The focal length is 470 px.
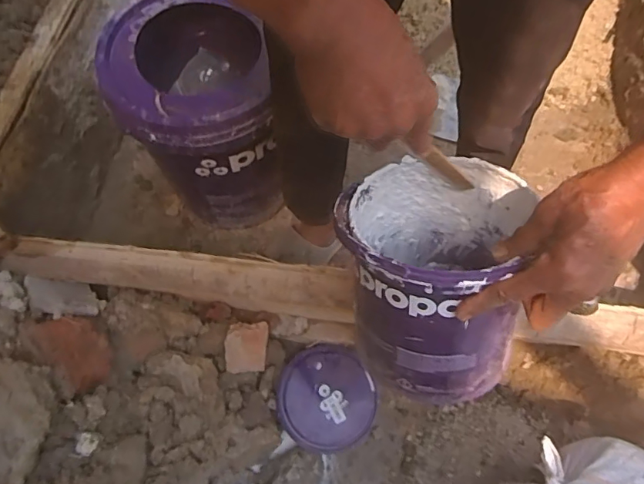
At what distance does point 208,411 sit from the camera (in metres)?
0.761

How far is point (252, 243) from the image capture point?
38.87 inches

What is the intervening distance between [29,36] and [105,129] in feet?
0.766

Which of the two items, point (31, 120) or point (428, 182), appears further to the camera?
point (31, 120)

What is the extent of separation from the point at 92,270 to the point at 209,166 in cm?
23.6

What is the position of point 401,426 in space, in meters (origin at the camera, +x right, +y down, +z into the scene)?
(0.137, 0.316, 0.812)

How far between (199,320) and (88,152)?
420mm

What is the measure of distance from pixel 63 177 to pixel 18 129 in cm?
13.9

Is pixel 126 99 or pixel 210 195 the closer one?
pixel 126 99

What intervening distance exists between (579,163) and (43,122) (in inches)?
42.27

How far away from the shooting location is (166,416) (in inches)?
28.03

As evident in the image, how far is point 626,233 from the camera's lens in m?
0.320

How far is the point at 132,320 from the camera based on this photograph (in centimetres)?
74.0

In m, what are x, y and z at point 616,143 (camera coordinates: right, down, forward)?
(0.645, -0.215, 1.038)

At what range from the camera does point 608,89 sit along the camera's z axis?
1.102 metres

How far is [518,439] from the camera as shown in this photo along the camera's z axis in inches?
29.54

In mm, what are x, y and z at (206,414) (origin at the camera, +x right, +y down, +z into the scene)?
(-184, 275, 756)

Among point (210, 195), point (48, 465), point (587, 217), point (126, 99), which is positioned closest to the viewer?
point (587, 217)

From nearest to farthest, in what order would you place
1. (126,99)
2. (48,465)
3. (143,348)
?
(48,465) < (126,99) < (143,348)

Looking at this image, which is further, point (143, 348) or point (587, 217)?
point (143, 348)

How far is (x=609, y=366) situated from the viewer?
733mm

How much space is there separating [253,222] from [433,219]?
20.19 inches

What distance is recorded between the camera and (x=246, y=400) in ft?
2.615
